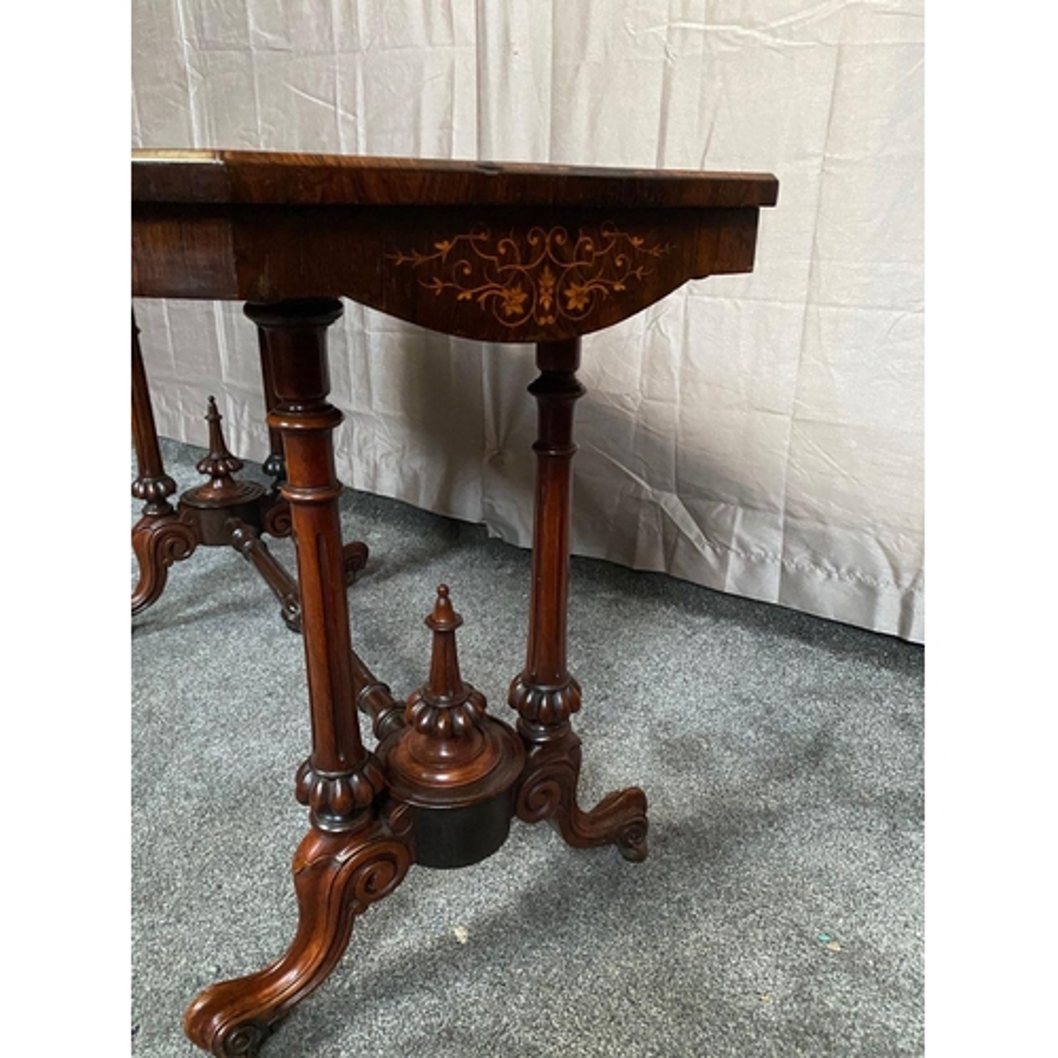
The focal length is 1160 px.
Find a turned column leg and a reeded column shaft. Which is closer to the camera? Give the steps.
Turned column leg: at (551, 635), depth: about 116.1 cm
Reeded column shaft: at (318, 557), depth: about 95.6 cm
Compare the depths: 95.6 < 116.1
Closer to the camera: reeded column shaft
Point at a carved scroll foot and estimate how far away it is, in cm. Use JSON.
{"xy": [563, 798], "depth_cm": 118.9}
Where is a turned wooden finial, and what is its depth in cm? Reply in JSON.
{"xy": [445, 695], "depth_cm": 107.7}
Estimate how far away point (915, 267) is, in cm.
147.6
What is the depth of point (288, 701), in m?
1.54
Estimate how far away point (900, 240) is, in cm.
147.5
